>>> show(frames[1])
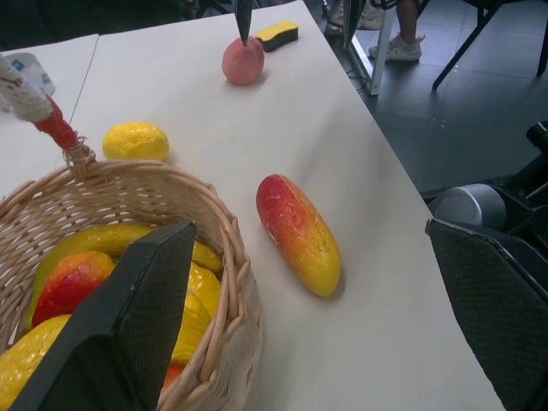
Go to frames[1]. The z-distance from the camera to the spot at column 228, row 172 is 0.394 m.
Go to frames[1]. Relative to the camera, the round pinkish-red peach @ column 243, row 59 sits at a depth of 0.482 m.
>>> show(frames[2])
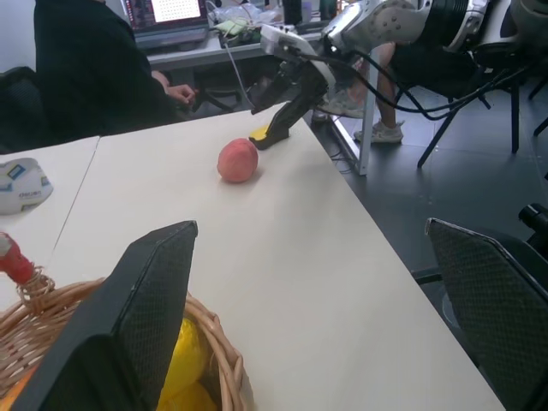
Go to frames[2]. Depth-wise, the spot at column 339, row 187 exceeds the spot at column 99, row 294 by 0.437 m.
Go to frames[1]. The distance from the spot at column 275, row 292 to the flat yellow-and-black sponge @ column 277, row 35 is 0.437 m.
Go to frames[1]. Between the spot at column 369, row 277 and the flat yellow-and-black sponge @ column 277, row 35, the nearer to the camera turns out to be the spot at column 369, row 277.
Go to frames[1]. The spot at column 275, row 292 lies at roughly 0.297 m from the camera.
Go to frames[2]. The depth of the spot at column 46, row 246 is 0.478 m.
